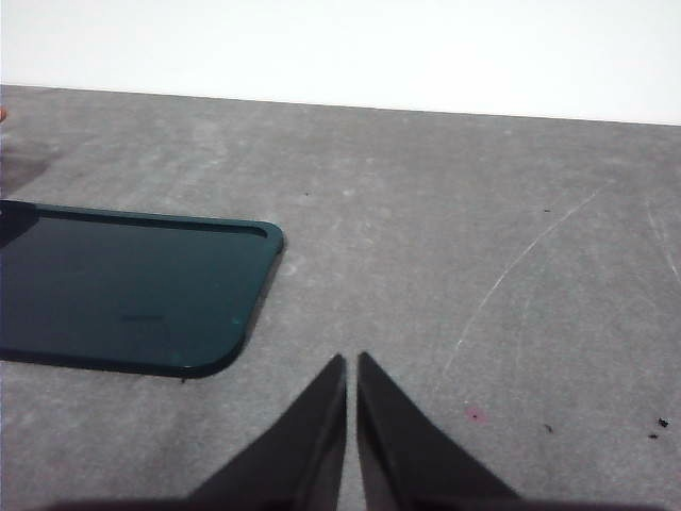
What's the straight distance from the spot at pixel (56, 465) over to the spot at pixel (200, 73) (inches)? Number only.
Answer: 23.2
Camera-to-spot at pixel (419, 261) range (inches)? Number only.
Answer: 14.6
From the camera, how far is the spot at pixel (200, 73) (inches)? Number only.
Answer: 27.0
In this picture, how far from the camera is the spot at pixel (429, 127) (inches)? Number only.
Answer: 24.8
